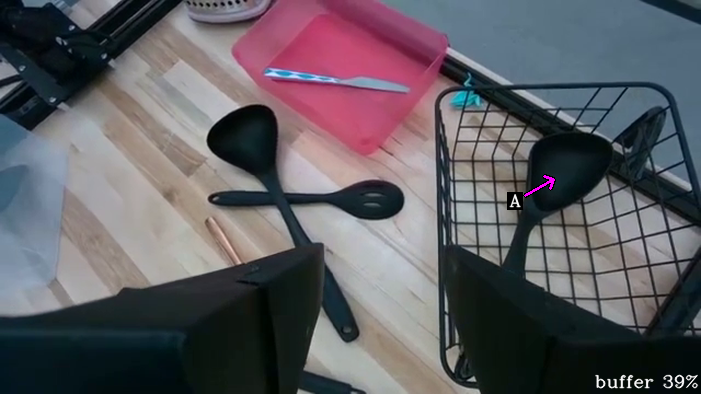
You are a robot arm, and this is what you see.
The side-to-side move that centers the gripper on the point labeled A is 9 inches to the right.
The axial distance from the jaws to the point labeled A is 12 inches.
